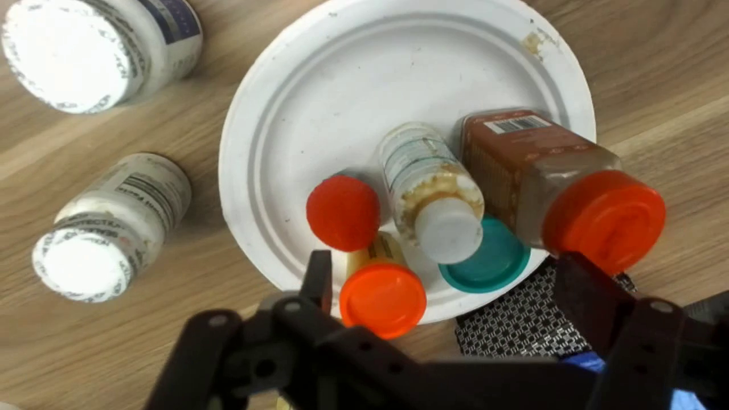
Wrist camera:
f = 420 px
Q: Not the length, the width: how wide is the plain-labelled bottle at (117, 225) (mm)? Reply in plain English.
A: The real width of the plain-labelled bottle at (117, 225) is roughly 45 mm.
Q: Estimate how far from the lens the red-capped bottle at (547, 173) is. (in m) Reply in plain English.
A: The red-capped bottle at (547, 173) lies at roughly 0.166 m from the camera.
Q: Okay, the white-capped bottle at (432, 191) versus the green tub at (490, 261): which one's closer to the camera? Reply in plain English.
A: Between the green tub at (490, 261) and the white-capped bottle at (432, 191), the nearer to the camera turns out to be the white-capped bottle.
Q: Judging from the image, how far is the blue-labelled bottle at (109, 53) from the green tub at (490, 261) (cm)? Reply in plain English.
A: The direct distance between the blue-labelled bottle at (109, 53) and the green tub at (490, 261) works out to 19.7 cm.
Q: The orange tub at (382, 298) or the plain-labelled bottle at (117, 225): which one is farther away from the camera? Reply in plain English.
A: In this photo, of the orange tub at (382, 298) and the plain-labelled bottle at (117, 225), the more distant one is the orange tub.
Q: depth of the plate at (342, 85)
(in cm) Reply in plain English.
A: From where the picture was taken, the plate at (342, 85) is about 23.0 cm away.
